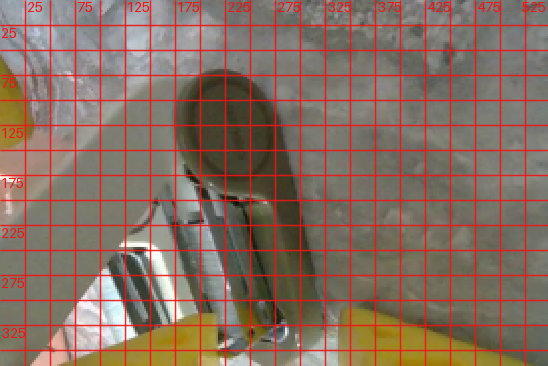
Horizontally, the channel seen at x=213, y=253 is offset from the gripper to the left.
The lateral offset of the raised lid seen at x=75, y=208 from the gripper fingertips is 3.3 cm to the left.
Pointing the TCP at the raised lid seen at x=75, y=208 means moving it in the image up.
